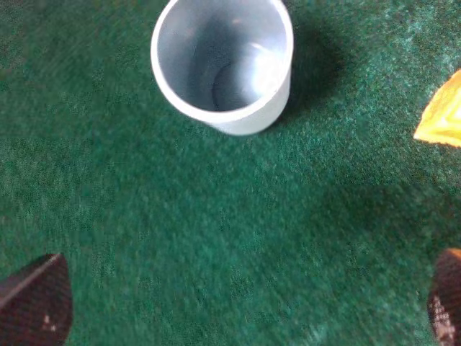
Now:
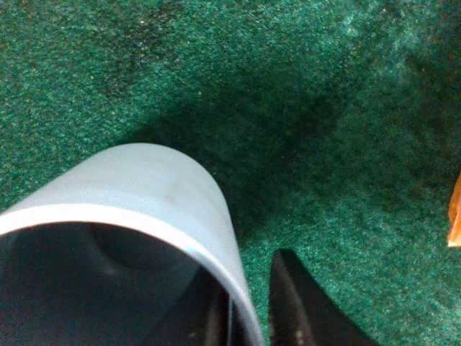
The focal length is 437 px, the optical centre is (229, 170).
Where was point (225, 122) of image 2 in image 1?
[304, 50]
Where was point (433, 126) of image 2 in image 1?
[421, 79]
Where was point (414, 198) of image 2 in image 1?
[401, 119]
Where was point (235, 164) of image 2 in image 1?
[302, 75]
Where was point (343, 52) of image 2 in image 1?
[380, 27]
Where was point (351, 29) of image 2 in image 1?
[386, 16]
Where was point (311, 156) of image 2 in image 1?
[347, 80]
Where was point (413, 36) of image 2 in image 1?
[419, 27]
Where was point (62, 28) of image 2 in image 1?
out of view
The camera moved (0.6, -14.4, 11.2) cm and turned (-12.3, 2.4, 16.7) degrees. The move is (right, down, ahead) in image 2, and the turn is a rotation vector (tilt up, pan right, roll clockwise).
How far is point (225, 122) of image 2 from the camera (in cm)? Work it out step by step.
Match in image 1: (304, 50)
Lens distortion: small
With the camera's turn undone = (304, 50) rotated by (12.3, -2.4, -16.7) degrees = (236, -73)
Parallax in y = -73 − 122 = -195 px
Pixels from centre = -73 − 170 = -243 px
Depth = (focal length × move down − pixels from centre × move ahead) / parallax = (437 × (-14.4) − (-243) × 11.2) / (-195) = (-6292.8 − (-2721.6)) / (-195) = -3571.2 / (-195) = 18.3 cm
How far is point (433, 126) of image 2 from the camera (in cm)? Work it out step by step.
Match in image 1: (421, 79)
Lens distortion: small
With the camera's turn undone = (421, 79) rotated by (12.3, -2.4, -16.7) degrees = (365, -76)
Parallax in y = -76 − 126 = -202 px
Pixels from centre = -76 − 170 = -246 px
Depth = (focal length × move down − pixels from centre × move ahead) / parallax = (437 × (-14.4) − (-246) × 11.2) / (-202) = (-6292.8 − (-2755.2)) / (-202) = -3537.6 / (-202) = 17.5 cm
